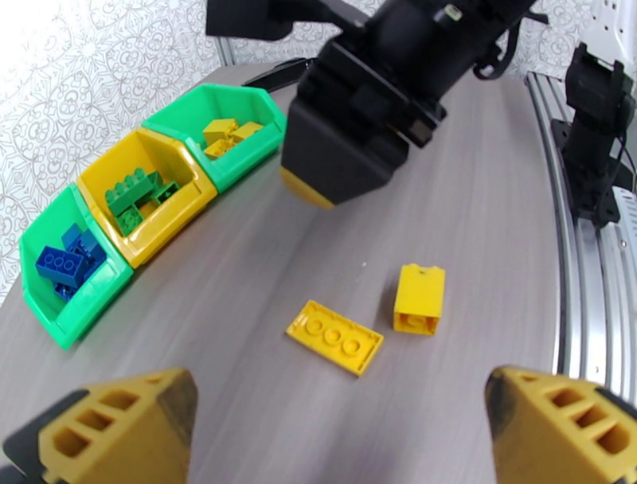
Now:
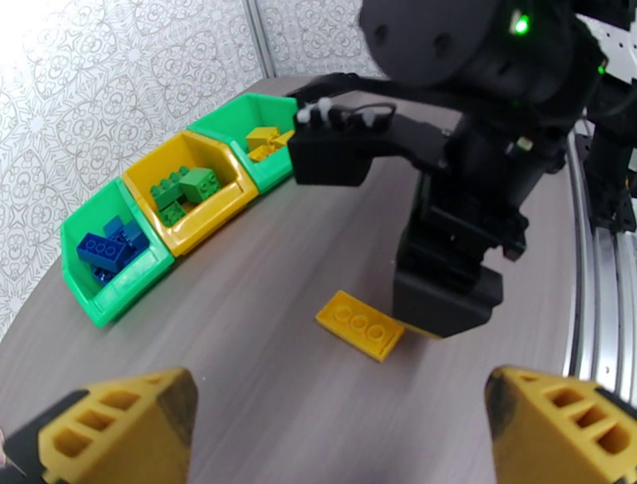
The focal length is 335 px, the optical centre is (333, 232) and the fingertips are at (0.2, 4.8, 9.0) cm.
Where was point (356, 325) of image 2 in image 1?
[330, 338]
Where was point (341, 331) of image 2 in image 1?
[315, 345]
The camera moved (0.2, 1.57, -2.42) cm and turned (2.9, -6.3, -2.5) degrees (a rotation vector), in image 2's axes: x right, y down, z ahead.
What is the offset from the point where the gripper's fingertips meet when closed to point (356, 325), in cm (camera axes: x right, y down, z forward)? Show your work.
Same point in image 1: (330, 338)
Lens distortion: small
With the camera's turn undone = (330, 338) rotated by (-2.9, 6.3, 2.5) degrees = (362, 358)
Parallax in y = 358 − 325 = 33 px
Pixels from centre = 358 − 232 = 126 px
Depth = (focal length × move down − pixels from centre × move ahead) ÷ parallax = (335 × 1.57 − 126 × (-2.42)) ÷ 33 = (525.95 − (-304.92)) ÷ 33 = 830.87 ÷ 33 = 25.2 cm
Right of the camera ≈ 1.8 cm
Down from the camera ≈ 7.2 cm
Offset = (right, down, depth) − fingertips = (1.8, 7.2, 25.2) − (0.2, 4.8, 9.0) = (1.6, 2.4, 16.2) cm
Between the fingers? no
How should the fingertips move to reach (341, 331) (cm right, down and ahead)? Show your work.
Same point in image 1: (315, 345)
Lens distortion: small
With the camera's turn undone = (315, 345) rotated by (-2.9, 6.3, 2.5) degrees = (346, 364)
Parallax in y = 364 − 331 = 33 px
Pixels from centre = 364 − 232 = 132 px
Depth = (focal length × move down − pixels from centre × move ahead) ÷ parallax = (335 × 1.57 − 132 × (-2.42)) ÷ 33 = (525.95 − (-319.44)) ÷ 33 = 845.39 ÷ 33 = 25.6 cm
Right of the camera ≈ 0.7 cm
Down from the camera ≈ 7.8 cm
Offset = (right, down, depth) − fingertips = (0.7, 7.8, 25.6) − (0.2, 4.8, 9.0) = (0.5, 3.0, 16.6) cm
Between the fingers? no
